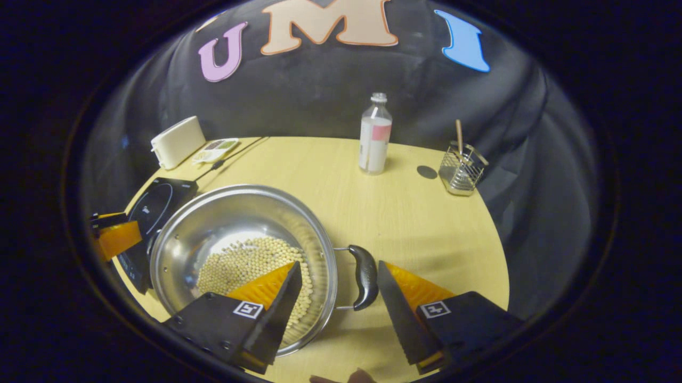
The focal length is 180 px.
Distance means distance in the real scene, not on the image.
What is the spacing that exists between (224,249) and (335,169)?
11.79 inches

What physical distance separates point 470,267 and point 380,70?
20.67 inches

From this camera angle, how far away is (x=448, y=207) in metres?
0.300

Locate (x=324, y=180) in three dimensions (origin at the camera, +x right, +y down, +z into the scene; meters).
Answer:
(-0.036, -0.036, 0.360)

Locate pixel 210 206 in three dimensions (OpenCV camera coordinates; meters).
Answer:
(-0.207, 0.019, 0.210)

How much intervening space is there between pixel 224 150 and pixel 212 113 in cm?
21.4

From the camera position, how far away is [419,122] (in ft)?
1.363

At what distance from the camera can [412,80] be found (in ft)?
1.035

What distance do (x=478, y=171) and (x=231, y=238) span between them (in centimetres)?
51.0

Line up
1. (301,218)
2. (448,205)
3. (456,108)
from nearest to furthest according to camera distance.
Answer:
1. (301,218)
2. (448,205)
3. (456,108)

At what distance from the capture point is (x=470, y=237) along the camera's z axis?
0.246 metres

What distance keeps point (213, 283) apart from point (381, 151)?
1.357 ft

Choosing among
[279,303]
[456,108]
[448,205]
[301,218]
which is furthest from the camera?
[456,108]

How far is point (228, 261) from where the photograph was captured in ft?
0.687

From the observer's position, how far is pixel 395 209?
299 mm

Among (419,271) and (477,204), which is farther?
(477,204)

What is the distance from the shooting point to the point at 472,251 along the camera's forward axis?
22.3cm

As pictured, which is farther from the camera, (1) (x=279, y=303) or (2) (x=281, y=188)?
(2) (x=281, y=188)

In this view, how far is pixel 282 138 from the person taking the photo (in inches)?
20.50

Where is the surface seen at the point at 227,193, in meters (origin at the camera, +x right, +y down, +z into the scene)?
(-0.172, -0.003, 0.216)

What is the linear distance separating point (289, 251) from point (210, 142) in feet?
2.172

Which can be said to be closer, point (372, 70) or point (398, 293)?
point (398, 293)

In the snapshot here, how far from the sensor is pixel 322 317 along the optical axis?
0.382ft
